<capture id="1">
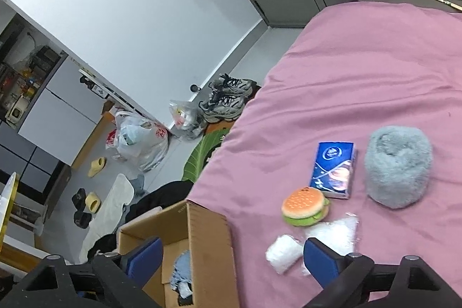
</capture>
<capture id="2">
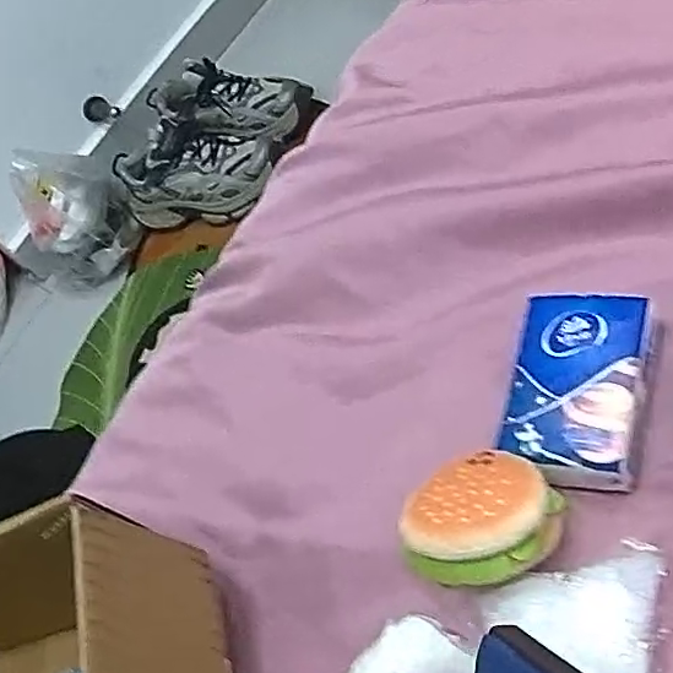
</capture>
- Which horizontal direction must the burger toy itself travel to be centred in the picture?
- left
